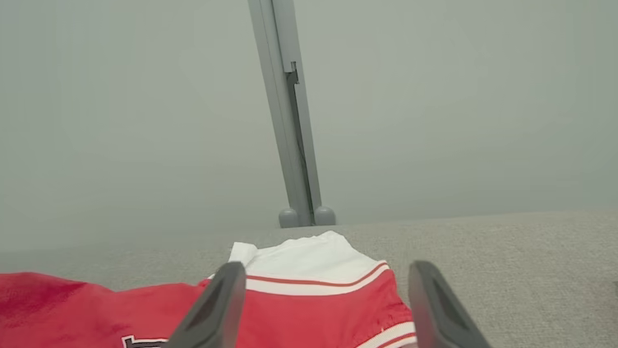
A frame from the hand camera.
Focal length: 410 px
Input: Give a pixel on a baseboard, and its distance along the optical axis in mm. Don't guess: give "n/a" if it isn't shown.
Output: n/a
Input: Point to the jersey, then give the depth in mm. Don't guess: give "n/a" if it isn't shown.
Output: column 41, row 318, 311 millimeters
